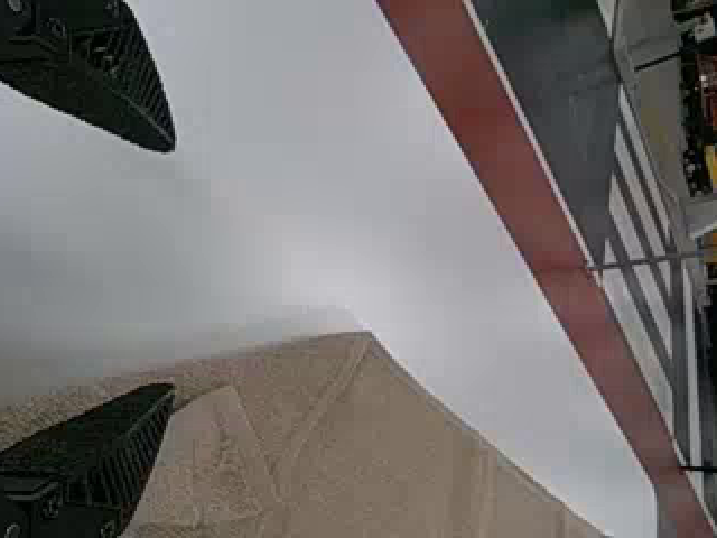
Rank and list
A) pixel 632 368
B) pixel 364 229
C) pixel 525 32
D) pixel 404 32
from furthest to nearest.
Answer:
1. pixel 632 368
2. pixel 525 32
3. pixel 404 32
4. pixel 364 229

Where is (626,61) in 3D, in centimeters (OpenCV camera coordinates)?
(321.8, -249.7, 574.5)

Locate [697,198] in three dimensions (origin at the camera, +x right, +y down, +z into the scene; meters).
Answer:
(4.832, -1.008, 6.799)

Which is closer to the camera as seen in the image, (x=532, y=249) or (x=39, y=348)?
(x=39, y=348)

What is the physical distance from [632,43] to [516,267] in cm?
724.5

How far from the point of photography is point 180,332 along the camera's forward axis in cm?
25.6

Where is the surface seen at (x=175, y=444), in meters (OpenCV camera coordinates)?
(-0.089, 0.086, 0.237)

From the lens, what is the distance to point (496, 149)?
262.0 cm

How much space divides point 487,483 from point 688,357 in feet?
22.470

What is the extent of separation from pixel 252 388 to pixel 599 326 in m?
3.686

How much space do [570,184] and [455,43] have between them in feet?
5.174

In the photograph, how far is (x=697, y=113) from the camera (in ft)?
27.624

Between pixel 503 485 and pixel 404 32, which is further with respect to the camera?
pixel 404 32

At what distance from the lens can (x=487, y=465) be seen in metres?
0.448

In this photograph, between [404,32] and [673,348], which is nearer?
[404,32]

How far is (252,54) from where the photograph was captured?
32.6 cm

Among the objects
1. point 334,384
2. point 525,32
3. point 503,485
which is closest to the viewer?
point 334,384

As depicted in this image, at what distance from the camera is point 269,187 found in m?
0.319

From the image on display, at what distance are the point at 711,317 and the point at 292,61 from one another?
30.604ft

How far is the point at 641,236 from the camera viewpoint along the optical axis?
16.663ft

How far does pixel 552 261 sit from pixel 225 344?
2.973 m

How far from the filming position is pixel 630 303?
4255 mm

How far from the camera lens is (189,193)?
0.275 m
